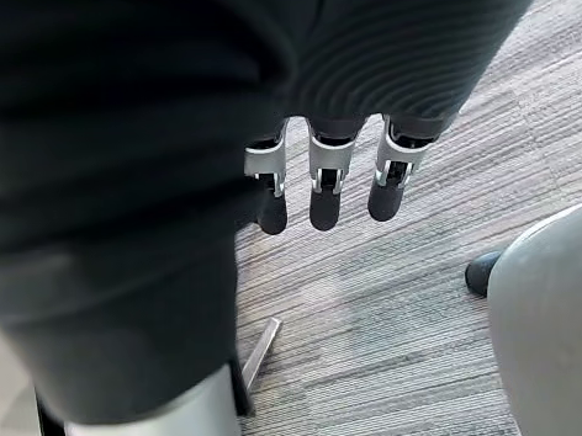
[INFO] range point (559, 67) to point (417, 384) (cm): 49.5
[INFO] point (273, 302)-point (400, 336) closer to camera: point (400, 336)
[INFO] nearest pick (point (236, 388), point (414, 395)): point (236, 388)
